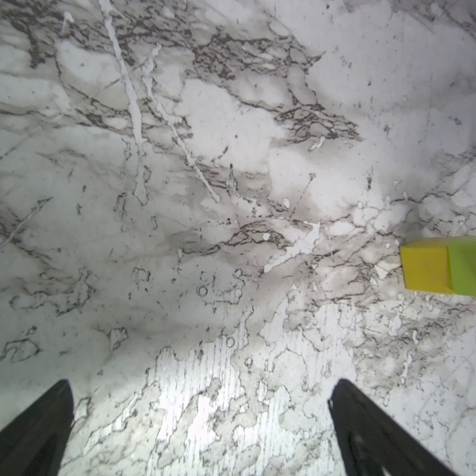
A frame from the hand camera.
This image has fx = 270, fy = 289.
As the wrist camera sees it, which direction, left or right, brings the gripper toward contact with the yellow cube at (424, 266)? right
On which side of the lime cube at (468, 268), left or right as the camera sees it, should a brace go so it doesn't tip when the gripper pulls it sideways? left
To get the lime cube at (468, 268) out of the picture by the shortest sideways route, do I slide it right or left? right
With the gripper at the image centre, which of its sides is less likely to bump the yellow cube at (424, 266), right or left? left
